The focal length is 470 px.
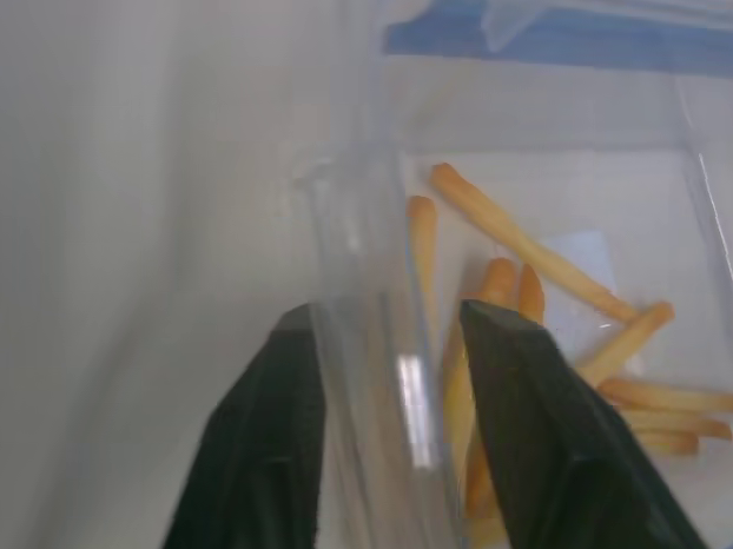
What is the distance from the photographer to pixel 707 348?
167 millimetres

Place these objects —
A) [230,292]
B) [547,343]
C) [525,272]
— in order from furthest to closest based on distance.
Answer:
[525,272], [230,292], [547,343]

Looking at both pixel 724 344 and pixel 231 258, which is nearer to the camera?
pixel 231 258

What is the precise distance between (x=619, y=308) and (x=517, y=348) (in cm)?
11.7

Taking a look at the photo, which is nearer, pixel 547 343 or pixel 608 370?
pixel 547 343

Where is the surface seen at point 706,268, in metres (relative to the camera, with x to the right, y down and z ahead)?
(0.130, -0.002, 0.175)

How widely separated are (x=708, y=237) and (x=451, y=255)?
11.5cm

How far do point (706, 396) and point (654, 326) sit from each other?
33mm

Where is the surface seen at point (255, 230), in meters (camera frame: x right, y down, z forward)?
(-0.027, -0.011, 0.114)

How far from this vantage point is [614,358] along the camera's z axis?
16.0 cm

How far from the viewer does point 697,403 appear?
0.17 m

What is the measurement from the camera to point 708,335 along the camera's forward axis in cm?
16.8

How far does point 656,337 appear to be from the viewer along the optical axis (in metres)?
0.16

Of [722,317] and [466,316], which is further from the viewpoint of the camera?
[722,317]

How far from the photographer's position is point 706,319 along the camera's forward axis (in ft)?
0.55

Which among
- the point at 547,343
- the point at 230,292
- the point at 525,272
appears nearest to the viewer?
the point at 547,343

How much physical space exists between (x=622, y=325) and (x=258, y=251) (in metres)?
0.14

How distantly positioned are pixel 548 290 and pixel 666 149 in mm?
94

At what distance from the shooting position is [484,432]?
0.265 feet

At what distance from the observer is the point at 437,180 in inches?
5.51

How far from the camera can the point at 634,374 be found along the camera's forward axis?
167mm

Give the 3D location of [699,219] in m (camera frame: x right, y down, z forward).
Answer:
(0.131, -0.022, 0.180)

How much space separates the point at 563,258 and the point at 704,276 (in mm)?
61
